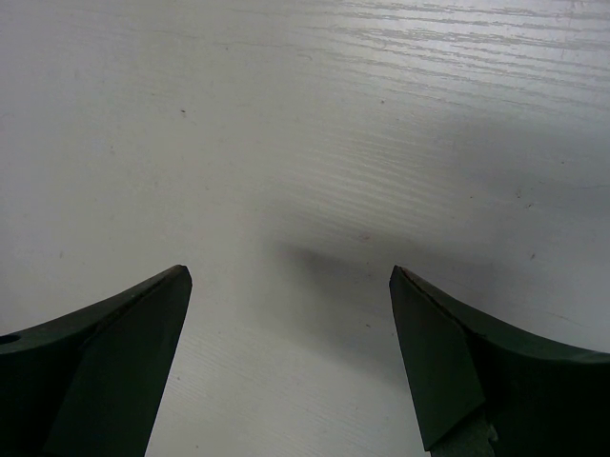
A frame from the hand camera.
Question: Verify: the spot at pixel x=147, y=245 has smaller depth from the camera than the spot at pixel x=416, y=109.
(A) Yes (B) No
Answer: (B) No

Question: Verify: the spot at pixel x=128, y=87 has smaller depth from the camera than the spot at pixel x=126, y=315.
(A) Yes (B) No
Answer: (B) No

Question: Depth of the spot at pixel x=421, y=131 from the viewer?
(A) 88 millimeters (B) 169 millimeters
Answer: (B) 169 millimeters

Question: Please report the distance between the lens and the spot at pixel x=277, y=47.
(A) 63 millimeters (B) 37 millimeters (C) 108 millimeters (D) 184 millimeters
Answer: (D) 184 millimeters

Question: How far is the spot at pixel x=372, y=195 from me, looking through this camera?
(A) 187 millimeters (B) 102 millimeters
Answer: (A) 187 millimeters

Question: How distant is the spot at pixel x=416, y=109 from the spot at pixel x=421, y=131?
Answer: 10 millimeters

